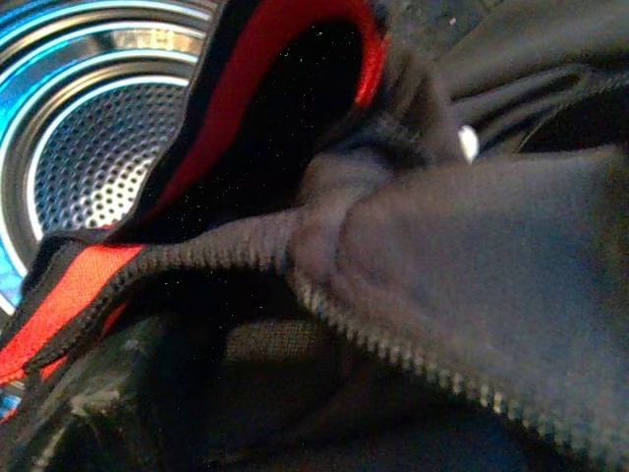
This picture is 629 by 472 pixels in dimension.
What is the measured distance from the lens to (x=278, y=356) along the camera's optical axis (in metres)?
0.075

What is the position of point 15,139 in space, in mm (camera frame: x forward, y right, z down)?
(478, -364, -112)

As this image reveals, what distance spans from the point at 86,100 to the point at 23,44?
0.266 ft

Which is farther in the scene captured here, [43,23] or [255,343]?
[43,23]

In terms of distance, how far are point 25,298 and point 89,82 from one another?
1.696 feet

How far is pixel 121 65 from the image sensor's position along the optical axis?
0.517 m

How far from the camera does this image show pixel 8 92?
46.3 cm

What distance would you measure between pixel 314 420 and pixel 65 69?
566 millimetres

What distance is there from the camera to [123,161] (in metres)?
0.529

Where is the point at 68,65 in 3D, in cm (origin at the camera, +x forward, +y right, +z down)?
(48.9, -30.7, -20.6)

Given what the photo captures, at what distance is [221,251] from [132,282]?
0.015m

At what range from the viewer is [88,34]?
1.616 feet

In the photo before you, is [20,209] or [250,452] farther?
[20,209]

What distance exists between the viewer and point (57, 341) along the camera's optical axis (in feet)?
0.258

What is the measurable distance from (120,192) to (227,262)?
530 millimetres

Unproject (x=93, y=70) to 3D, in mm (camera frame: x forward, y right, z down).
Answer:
(504, -284, -206)

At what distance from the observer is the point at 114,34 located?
1.657 feet

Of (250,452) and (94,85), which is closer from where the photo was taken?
(250,452)

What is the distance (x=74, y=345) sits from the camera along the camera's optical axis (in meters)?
0.072

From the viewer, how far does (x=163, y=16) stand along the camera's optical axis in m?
0.528
